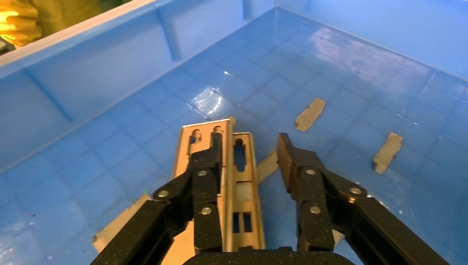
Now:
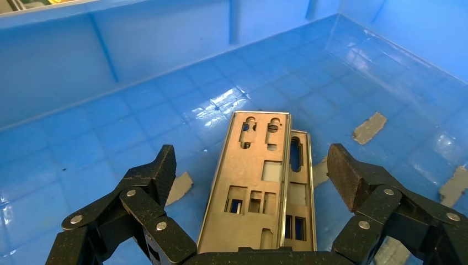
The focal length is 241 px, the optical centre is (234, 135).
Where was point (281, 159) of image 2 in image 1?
[224, 163]
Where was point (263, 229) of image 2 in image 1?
hidden
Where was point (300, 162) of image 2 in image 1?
[245, 161]
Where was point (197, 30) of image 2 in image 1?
[136, 57]
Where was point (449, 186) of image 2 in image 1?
[382, 153]
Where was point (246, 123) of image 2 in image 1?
[193, 136]
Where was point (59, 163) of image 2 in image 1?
[28, 210]
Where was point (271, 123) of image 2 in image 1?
[214, 131]
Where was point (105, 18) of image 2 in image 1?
[41, 70]
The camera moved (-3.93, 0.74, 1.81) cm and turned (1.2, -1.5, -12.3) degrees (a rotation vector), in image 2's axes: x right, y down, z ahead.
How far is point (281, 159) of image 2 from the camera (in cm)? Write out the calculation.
Match in image 1: (224, 163)
Lens distortion: small
Corrected for the turn = (224, 163) rotated by (-1.2, 1.5, 12.3) degrees = (224, 166)
Shift in x = 224 - 281 = -57 px
Pixels from centre = 224 - 234 = -10 px
Depth = (focal length * move right - pixels from centre * move ahead) / shift = (241 * (-3.93) - (-10) * 1.81) / (-57) = (-947.13 - (-18.1)) / (-57) = -929.03 / (-57) = 16.3 cm
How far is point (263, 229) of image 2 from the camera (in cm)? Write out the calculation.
Match in image 1: hidden, so can't triangulate
Depth: about 13.6 cm
